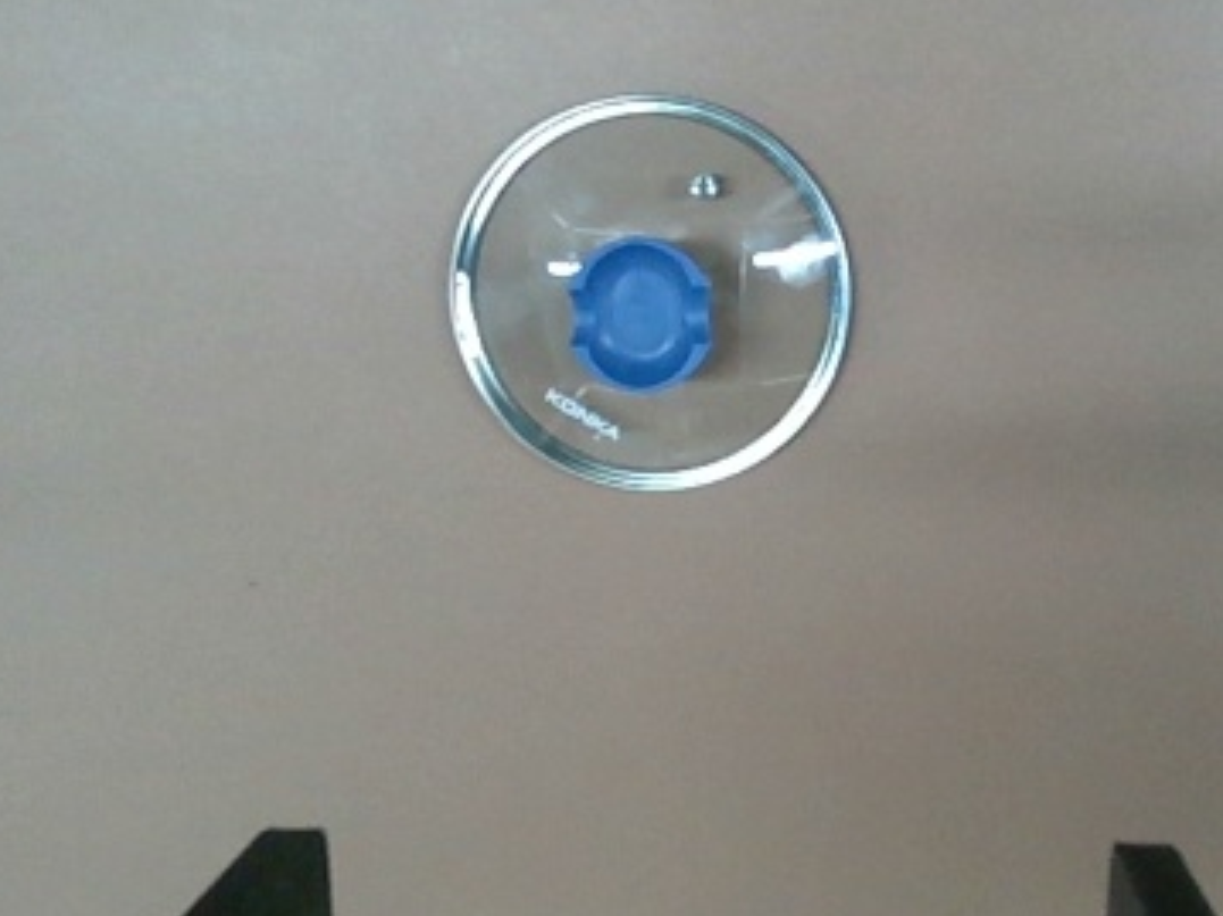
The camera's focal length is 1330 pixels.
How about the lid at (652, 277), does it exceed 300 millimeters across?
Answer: Nope.
